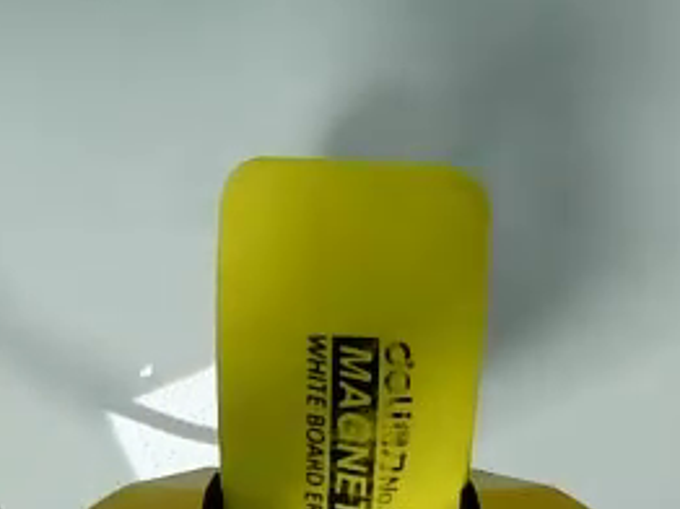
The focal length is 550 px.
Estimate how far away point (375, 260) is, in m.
0.089
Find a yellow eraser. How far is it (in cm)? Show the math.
Position in the image: (354, 260)
Edge pixels: (219, 410), (473, 418)
Span in the image = sqrt((473 - 219)^2 + (418 - 410)^2) = 254 px
Real span: about 4.3 cm
Distance = focal length * real span / span in the image = 550 * 4.3 / 254 = 9.3 cm
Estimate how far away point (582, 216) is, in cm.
17.6
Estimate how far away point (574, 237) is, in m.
0.176
